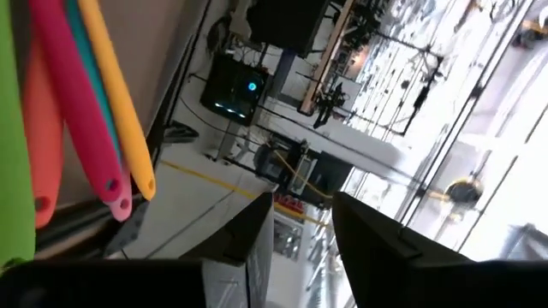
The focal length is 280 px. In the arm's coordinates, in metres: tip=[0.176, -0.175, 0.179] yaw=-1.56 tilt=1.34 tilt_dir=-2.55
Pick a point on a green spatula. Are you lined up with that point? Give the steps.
Green spatula: pixel (18, 235)
Spot straight below the gripper: (29, 86)
Gap right in the picture ≈ -0.056 m
Gap up in the picture ≈ -0.005 m
Picture right, in the arm's axes = (cos(yaw), sin(yaw)) = (cos(-1.56), sin(-1.56)) = (0.011, -1.000)
Picture up, in the arm's axes = (-sin(yaw), cos(yaw)) = (1.000, 0.011)
Move = gap right * picture right + gap up * picture up = -0.056 * (0.011, -1.000) + (-0.005) * (1.000, 0.011) = (-0.006, 0.056) m
New position = tip + move = (0.176, -0.175) + (-0.006, 0.056) = (0.170, -0.119) m
Length of the move = sqrt((-0.006)^2 + 0.056^2) = 0.056 m
Lined up (within 0.02 m)? 0.056 >= 0.02, so no
